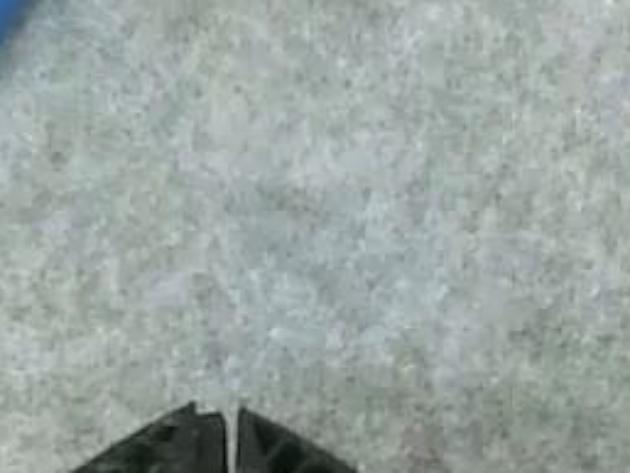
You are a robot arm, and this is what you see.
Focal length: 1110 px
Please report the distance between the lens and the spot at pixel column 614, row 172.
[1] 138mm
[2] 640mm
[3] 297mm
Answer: [1] 138mm
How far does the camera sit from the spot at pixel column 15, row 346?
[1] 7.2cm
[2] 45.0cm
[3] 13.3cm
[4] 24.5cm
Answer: [3] 13.3cm
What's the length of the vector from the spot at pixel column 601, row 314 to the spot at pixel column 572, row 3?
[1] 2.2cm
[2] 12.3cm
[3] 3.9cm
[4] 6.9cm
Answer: [3] 3.9cm
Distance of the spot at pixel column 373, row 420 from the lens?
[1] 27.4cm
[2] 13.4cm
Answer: [2] 13.4cm
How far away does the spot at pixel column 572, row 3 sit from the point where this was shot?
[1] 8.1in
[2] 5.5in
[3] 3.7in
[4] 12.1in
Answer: [2] 5.5in
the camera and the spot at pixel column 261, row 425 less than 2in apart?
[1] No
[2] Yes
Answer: [1] No
